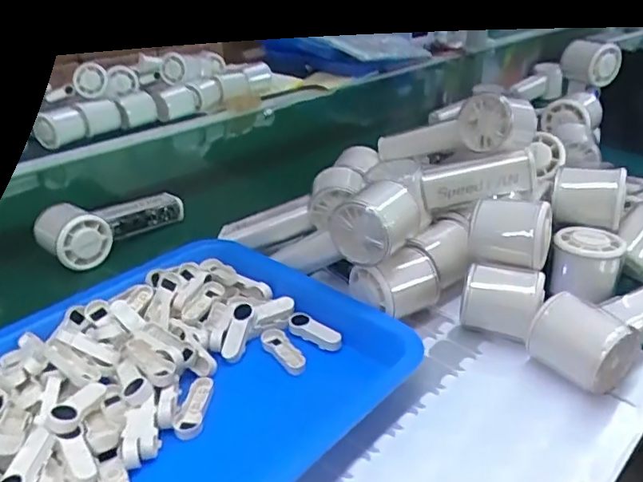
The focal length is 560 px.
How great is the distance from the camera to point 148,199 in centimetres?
64.5

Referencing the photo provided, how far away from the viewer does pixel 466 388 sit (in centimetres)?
41.9

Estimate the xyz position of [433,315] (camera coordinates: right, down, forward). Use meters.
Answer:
(0.099, 0.066, 0.501)

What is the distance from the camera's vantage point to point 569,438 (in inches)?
14.96

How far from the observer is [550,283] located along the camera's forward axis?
529mm

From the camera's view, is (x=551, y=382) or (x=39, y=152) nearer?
(x=551, y=382)

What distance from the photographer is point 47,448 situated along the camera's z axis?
339 millimetres

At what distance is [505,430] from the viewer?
38.4 cm

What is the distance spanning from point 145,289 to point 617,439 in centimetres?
37.5

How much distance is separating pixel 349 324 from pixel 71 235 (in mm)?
298

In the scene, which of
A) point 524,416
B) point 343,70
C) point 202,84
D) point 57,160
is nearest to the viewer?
point 524,416

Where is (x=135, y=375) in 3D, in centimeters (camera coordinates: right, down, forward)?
(-13.2, 9.6, 40.0)

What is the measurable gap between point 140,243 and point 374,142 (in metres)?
0.282

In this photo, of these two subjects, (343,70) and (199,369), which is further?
(343,70)

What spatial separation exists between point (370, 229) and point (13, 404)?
0.274m

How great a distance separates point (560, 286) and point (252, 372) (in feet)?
0.979

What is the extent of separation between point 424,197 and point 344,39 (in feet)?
2.190

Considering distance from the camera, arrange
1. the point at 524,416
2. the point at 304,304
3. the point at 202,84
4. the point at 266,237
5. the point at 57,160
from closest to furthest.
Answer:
the point at 524,416
the point at 304,304
the point at 266,237
the point at 57,160
the point at 202,84

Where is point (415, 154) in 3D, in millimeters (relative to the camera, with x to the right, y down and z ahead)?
(98, -90, 586)

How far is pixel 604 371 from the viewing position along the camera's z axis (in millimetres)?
392

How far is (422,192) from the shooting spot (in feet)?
1.734

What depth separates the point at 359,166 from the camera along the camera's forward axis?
22.80 inches

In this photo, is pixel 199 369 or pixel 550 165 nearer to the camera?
pixel 199 369
